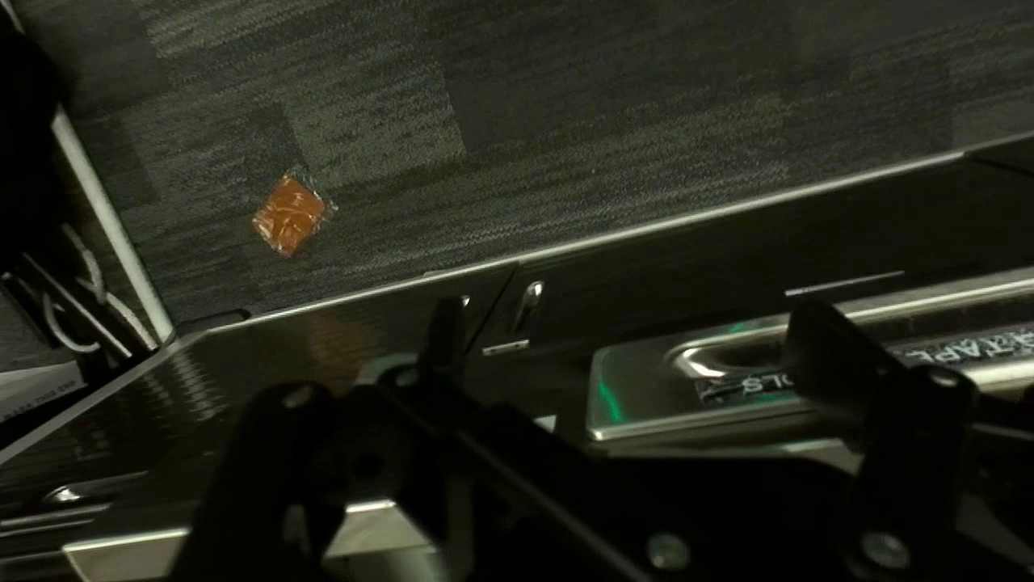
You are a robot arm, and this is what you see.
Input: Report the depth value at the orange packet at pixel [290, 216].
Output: roughly 1.119 m
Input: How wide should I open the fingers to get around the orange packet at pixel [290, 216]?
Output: roughly 0.104 m
